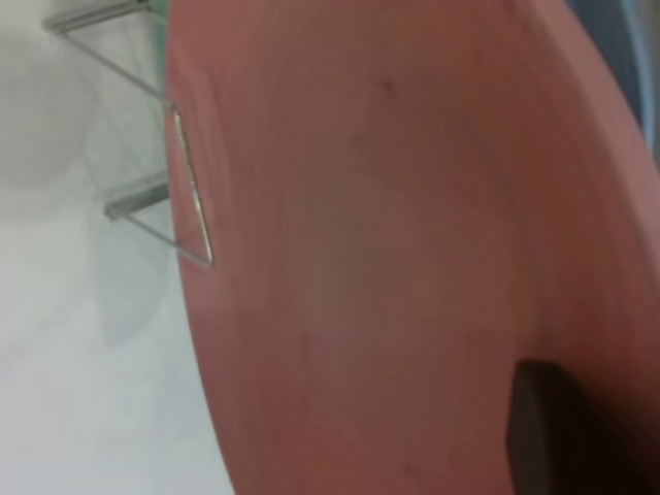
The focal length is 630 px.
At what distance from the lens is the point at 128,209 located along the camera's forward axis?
1.012ft

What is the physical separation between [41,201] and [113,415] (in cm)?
12.8

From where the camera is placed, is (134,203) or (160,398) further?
(160,398)

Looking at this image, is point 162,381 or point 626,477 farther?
point 162,381

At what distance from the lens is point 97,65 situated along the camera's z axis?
278 mm

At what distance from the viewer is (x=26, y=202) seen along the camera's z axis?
10.96 inches

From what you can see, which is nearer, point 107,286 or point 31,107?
point 31,107

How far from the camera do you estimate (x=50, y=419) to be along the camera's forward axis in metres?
0.321

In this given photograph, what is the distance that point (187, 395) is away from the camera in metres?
0.371

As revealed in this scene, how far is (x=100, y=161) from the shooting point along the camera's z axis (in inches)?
11.51

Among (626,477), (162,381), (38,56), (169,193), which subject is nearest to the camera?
(626,477)

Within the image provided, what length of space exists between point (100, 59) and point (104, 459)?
0.214 metres

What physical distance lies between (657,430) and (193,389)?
30.7 cm

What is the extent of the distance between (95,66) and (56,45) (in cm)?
1.8

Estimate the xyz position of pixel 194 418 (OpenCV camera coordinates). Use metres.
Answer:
(-0.078, 0.100, 0.380)

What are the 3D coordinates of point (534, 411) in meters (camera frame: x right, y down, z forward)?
(0.035, 0.026, 0.105)

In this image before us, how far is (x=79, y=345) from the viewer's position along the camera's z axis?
1.043 ft

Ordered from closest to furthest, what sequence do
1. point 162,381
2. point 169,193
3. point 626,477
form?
point 626,477 → point 169,193 → point 162,381

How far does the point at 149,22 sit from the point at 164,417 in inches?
8.49

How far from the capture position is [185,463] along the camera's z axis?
1.273 feet

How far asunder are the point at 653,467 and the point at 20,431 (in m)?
0.300

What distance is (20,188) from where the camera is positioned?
275 mm

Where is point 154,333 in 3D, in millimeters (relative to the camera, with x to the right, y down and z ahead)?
(-92, 44, 342)
